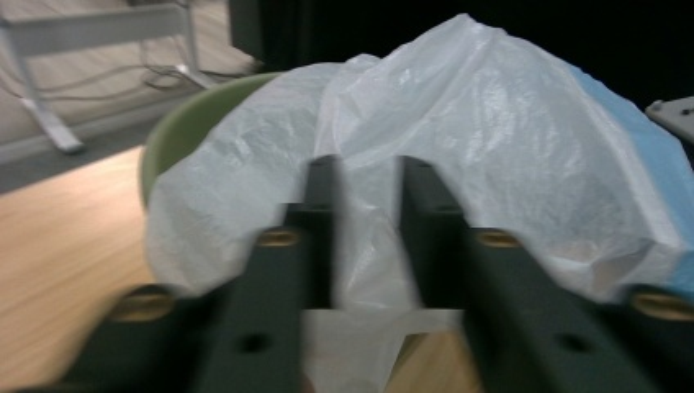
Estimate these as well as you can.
Which is nearer to us in this shot, the spot at (69, 153) or the white bag @ (493, 148)? Reply in plain English.
Comparing the spot at (69, 153) with the white bag @ (493, 148), the nearer to the camera is the white bag @ (493, 148).
Work out which of the spot at (529, 123) and the spot at (280, 67) is closer to the camera. Reply in plain English.
Between the spot at (529, 123) and the spot at (280, 67), the one that comes first in depth is the spot at (529, 123).
What is the depth value of the spot at (123, 220), in metres? Reply in plain English.
From where the picture was taken, the spot at (123, 220) is about 0.40 m away.
Camera-wise, the spot at (221, 71) or the spot at (336, 27), which is closer? Reply in plain English.
In the depth comparison of the spot at (221, 71) and the spot at (336, 27), the closer one is the spot at (336, 27).
